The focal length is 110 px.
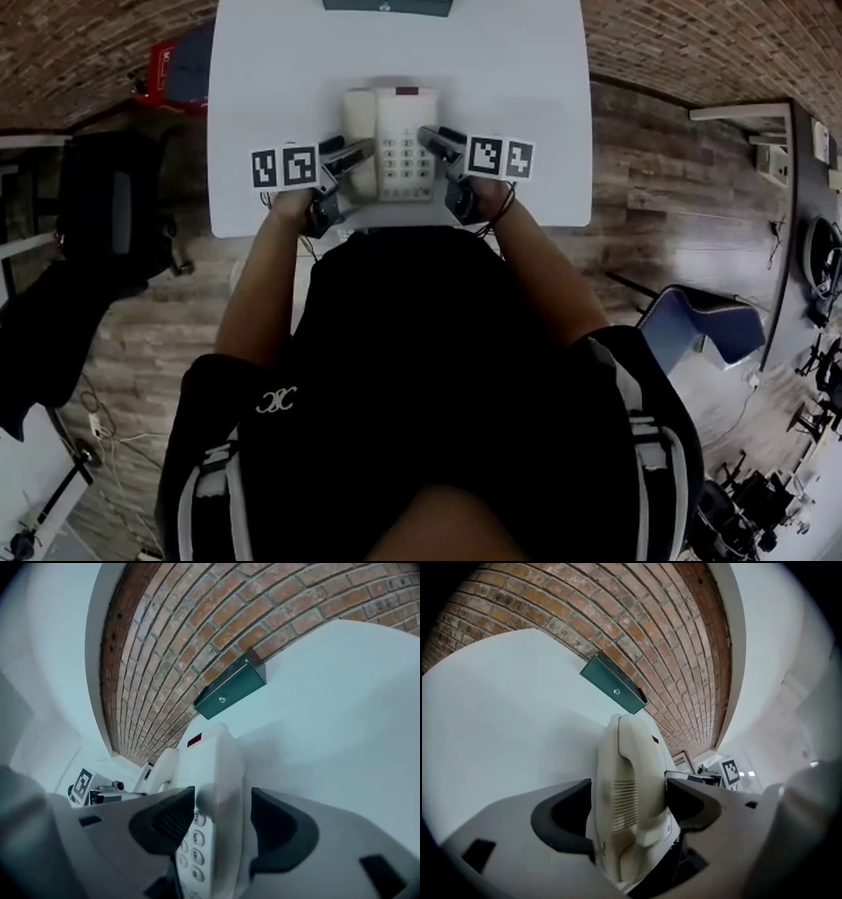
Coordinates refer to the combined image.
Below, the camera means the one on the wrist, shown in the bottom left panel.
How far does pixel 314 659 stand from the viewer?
161 millimetres

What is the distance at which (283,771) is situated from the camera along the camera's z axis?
4.58 inches

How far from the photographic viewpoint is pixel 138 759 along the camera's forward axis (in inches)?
70.95

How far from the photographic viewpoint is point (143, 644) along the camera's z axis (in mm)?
407

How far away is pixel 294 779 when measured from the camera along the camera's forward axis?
0.330ft

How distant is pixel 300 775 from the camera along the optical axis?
9.7 cm

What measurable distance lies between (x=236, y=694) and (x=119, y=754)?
2.689m

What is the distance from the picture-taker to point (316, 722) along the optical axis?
11.1 cm

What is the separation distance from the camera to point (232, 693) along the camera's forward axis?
0.299m

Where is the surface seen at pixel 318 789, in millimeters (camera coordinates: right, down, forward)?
(103, 57, 75)

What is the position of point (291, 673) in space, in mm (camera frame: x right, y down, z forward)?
(177, -130, 199)

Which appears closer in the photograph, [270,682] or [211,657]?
[270,682]

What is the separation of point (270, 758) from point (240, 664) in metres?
0.245

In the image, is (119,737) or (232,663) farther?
(119,737)

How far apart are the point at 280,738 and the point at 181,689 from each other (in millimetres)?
509

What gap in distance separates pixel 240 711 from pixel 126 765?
2.701 meters

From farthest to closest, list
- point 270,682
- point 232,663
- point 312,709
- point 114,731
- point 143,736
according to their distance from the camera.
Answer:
1. point 114,731
2. point 143,736
3. point 232,663
4. point 270,682
5. point 312,709
